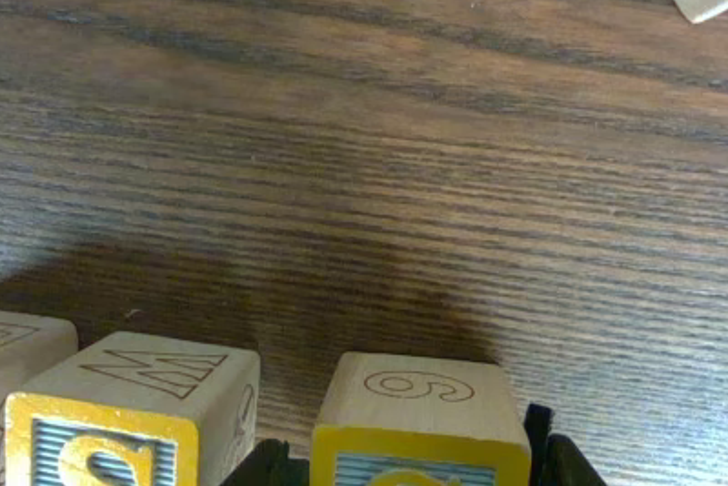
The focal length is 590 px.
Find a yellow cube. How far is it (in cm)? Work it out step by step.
Pixel: (421, 463)
Opposite edges: (312, 469), (529, 482)
Size in pixels = √((529 - 312)² + (482 - 469)²) = 217 px
True size ≈ 2.9 cm
Distance = focal length × true size / size in pixels = 590 × 2.9 / 217 = 7.9 cm
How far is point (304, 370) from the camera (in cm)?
11.4
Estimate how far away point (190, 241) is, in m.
0.112
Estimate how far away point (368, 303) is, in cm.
11.1
